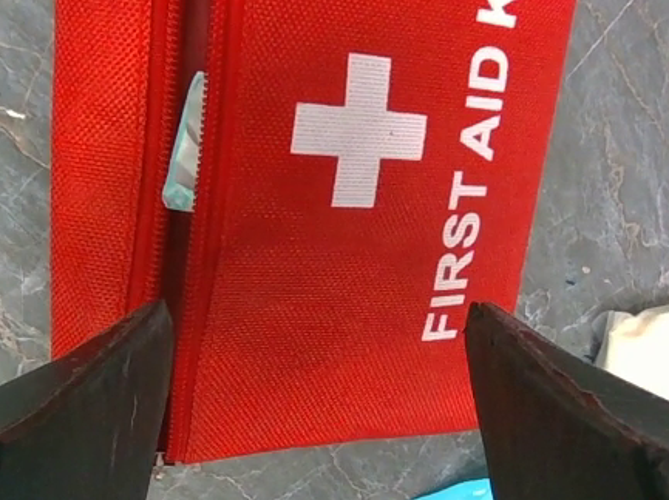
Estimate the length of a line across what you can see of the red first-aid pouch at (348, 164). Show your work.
Physical size ≈ 13.0 cm
Edge pixels: (53, 164), (543, 164)
Size in pixels = 543 - 53 = 490 px
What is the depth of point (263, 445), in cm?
18.4
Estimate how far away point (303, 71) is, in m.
0.148
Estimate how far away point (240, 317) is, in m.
0.164
